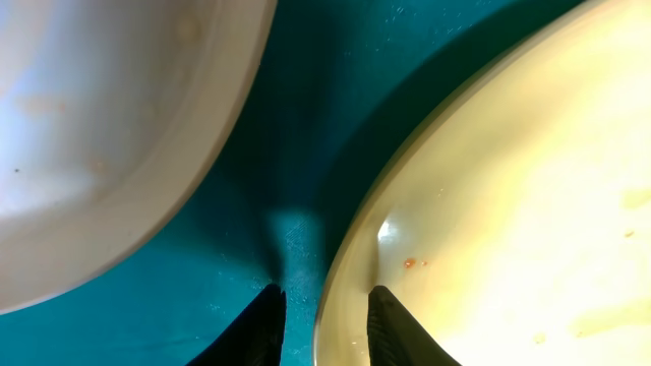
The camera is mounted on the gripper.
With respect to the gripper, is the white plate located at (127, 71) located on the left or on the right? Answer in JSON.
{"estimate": "left"}

